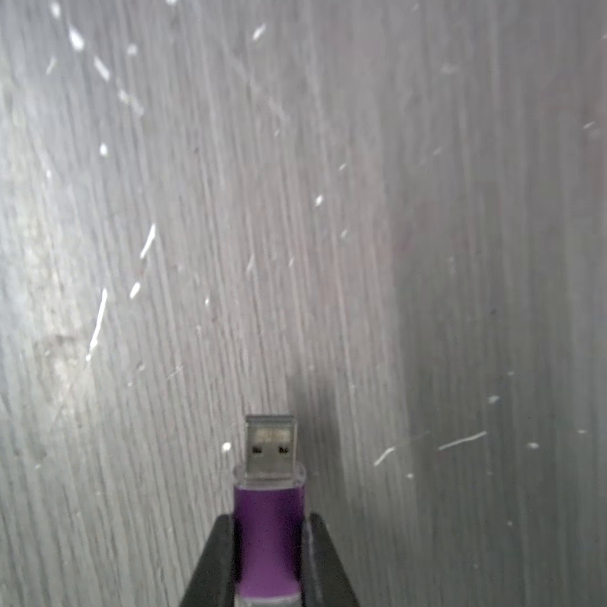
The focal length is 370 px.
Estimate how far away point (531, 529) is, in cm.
12.4
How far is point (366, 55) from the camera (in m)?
0.10
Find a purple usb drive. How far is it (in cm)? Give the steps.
Location: (271, 477)
Edges: (234, 508), (304, 510)
Size in the image = √((304 - 234)² + (510 - 508)²) = 70 px
True size ≈ 1.7 cm
Depth = focal length × true size / size in the image = 370 × 1.7 / 70 = 9.0 cm
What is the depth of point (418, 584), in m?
0.12
